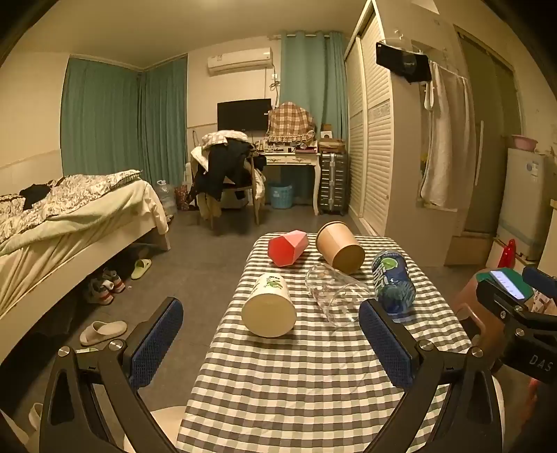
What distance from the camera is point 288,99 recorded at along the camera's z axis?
2332 millimetres

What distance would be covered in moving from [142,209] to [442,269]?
2243mm

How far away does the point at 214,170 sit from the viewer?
1.581 m

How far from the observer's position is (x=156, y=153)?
2.959 meters

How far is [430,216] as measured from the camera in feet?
3.776

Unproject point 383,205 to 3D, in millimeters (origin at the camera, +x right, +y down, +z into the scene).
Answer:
(788, -234, 1339)

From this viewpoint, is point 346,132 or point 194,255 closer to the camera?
point 194,255

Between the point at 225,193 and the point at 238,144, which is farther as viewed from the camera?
the point at 225,193

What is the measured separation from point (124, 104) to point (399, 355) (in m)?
3.873

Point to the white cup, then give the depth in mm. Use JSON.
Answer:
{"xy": [270, 306], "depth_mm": 257}

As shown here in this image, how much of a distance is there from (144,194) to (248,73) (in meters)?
2.216

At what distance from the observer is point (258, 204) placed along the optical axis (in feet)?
6.676

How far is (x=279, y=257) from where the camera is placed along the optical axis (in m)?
0.441

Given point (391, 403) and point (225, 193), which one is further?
point (225, 193)

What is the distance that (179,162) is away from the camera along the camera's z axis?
2959 mm

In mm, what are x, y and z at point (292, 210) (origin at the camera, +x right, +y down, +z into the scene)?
(265, -333, 2574)

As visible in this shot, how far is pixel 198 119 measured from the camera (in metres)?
2.637

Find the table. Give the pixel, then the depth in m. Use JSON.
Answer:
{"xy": [314, 382], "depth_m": 0.200}

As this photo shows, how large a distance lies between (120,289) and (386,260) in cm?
140.9
